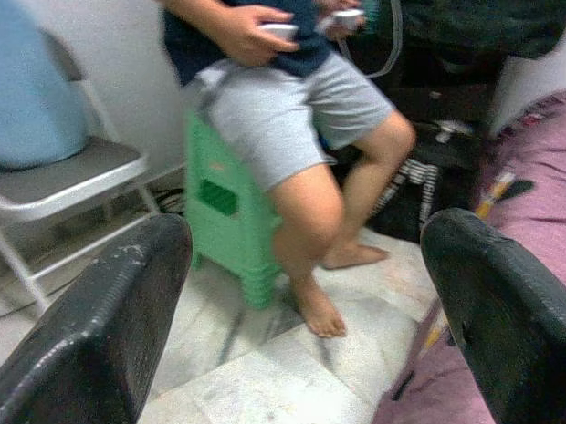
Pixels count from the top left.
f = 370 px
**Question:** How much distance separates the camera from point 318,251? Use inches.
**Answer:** 28.6 in

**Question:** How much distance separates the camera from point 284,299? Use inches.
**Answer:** 42.8 in

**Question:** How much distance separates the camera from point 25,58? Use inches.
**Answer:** 35.9 in

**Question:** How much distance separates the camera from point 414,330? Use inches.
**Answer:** 39.6 in

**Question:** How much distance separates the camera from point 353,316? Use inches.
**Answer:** 40.9 in

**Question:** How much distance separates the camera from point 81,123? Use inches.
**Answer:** 40.2 in

